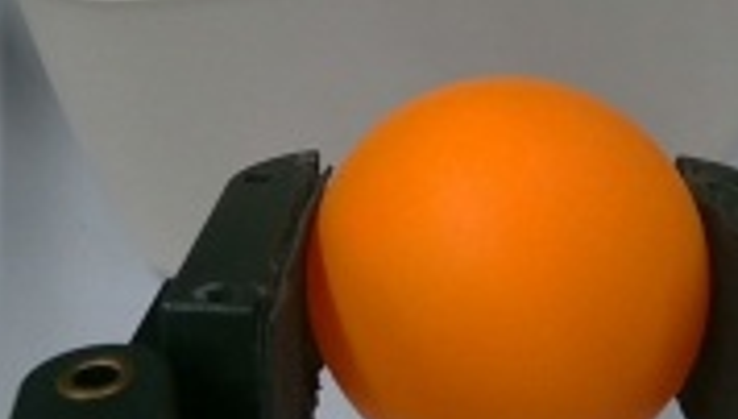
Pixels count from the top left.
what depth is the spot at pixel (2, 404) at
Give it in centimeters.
30.5 cm.

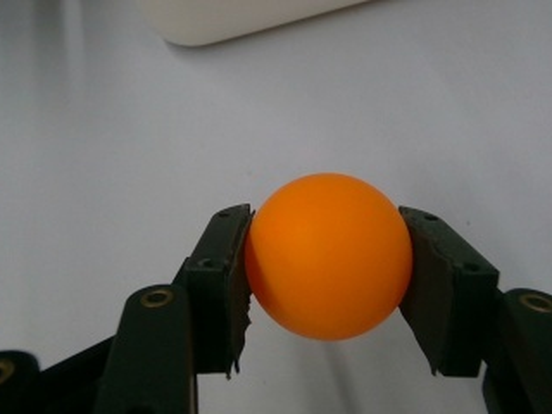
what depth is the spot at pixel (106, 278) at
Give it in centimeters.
17.1 cm.

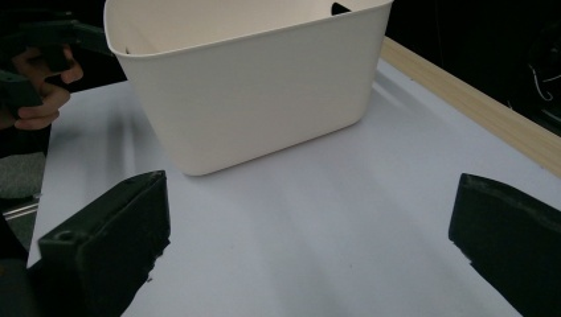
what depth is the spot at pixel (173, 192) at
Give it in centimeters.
30.8 cm.

